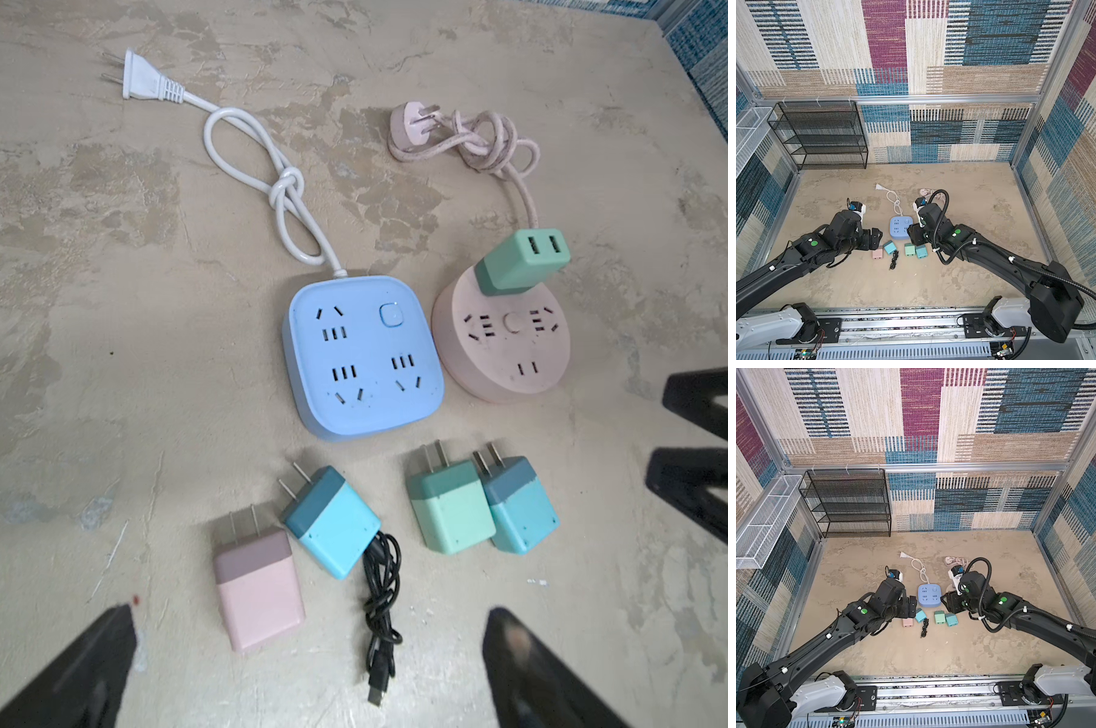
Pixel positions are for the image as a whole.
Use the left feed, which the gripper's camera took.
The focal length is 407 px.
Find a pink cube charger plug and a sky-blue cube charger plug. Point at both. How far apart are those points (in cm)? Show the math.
Pink cube charger plug: at (257, 592), depth ≈ 21.1 cm
Sky-blue cube charger plug: at (333, 523), depth ≈ 23.0 cm
Difference across the image ≈ 4.8 cm
Depth difference = 23.0 - 21.1 = 1.9 cm
Distance = √(difference across the image² + depth difference²) = √(4.8² + 1.9²) = 5.2 cm
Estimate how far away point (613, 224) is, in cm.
41.3
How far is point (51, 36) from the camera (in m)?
0.321
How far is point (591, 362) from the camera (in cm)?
34.8
